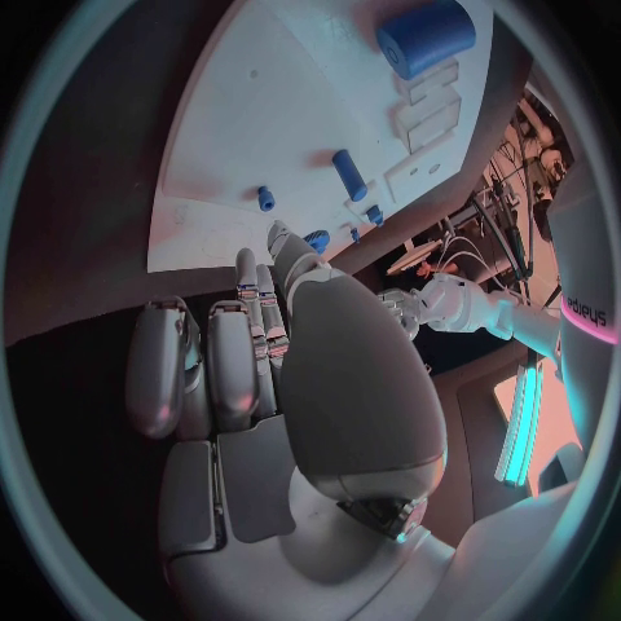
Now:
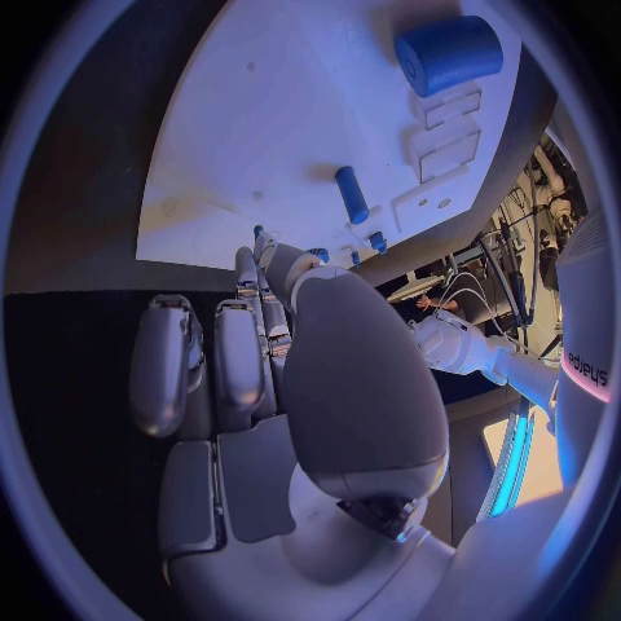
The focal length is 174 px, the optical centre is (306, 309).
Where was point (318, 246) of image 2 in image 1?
[319, 228]
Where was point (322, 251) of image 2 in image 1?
[323, 233]
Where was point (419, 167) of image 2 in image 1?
[408, 139]
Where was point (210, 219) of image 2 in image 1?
[218, 219]
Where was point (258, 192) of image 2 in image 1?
[263, 186]
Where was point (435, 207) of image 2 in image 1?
[426, 174]
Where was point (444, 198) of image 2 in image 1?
[434, 164]
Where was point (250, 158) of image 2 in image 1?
[254, 156]
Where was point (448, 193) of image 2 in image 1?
[437, 159]
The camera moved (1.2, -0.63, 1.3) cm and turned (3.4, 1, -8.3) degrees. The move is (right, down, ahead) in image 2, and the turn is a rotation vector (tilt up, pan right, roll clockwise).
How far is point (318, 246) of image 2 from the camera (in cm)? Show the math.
In image 1: (319, 228)
Lens distortion: too large to triangulate
Estimated depth ≈ 26.4 cm
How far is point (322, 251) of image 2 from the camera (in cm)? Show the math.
In image 1: (323, 233)
Lens distortion: too large to triangulate
Estimated depth ≈ 26.8 cm
